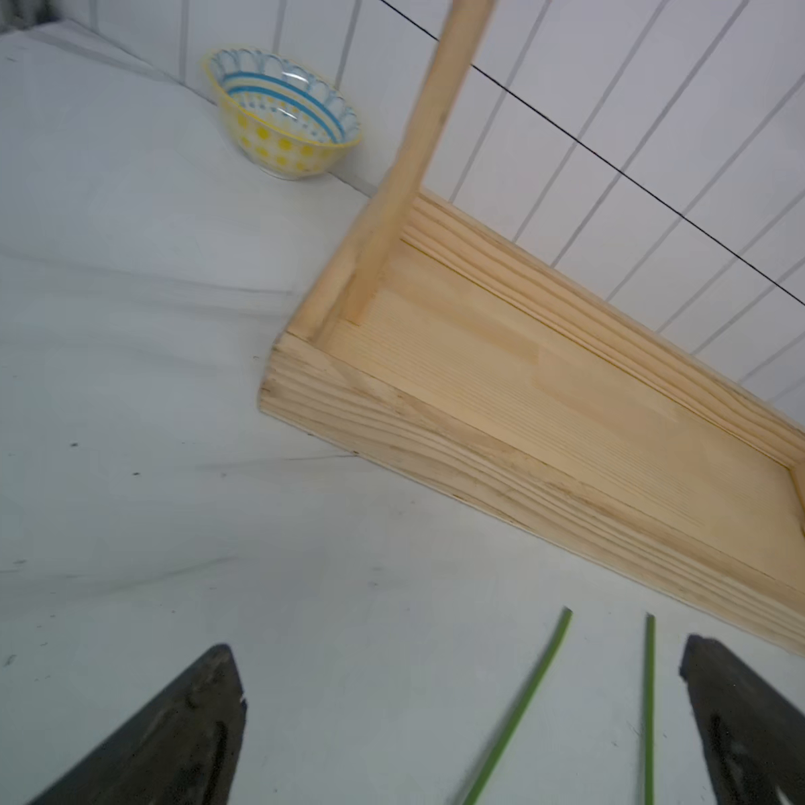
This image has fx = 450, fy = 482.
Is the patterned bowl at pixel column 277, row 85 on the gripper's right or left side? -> left
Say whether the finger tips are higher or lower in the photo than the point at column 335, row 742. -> higher
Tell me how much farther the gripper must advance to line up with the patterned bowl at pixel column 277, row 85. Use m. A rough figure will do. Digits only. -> 0.37
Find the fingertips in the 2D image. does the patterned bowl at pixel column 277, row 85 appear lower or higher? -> higher
